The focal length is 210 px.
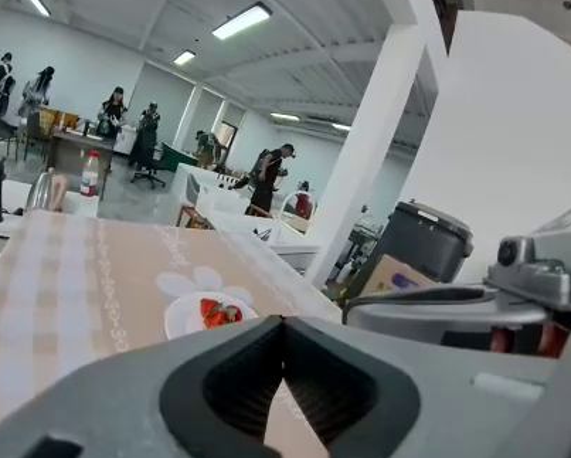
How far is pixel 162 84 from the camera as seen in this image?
149.01 inches

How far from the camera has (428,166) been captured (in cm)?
191.6

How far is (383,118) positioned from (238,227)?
1.223m

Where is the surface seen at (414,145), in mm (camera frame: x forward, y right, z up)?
(3826, 2663, 1685)

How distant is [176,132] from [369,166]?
15.772 feet

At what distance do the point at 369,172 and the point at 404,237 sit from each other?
507mm

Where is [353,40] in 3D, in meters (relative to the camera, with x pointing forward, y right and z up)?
(1.947, 0.826, 2.229)

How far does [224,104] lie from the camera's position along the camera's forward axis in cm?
447.8

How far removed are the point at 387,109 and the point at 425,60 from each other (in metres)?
1.072

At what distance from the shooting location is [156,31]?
2.587 meters

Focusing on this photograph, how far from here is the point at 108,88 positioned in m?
3.194

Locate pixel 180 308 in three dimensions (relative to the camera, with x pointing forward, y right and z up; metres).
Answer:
(0.311, -0.165, -0.128)

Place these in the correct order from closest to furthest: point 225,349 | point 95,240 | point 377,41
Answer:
point 225,349, point 95,240, point 377,41

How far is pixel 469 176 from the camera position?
64.38 inches

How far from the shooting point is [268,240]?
4.055 feet

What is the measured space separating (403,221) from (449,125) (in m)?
1.438

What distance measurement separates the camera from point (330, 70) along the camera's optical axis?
278.8cm

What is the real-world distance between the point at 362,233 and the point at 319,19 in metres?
2.659

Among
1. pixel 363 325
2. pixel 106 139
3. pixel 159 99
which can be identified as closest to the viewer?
pixel 363 325

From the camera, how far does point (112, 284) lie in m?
0.278

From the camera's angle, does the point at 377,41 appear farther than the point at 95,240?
Yes

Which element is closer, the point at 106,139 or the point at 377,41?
the point at 377,41

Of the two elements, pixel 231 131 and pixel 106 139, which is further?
pixel 231 131
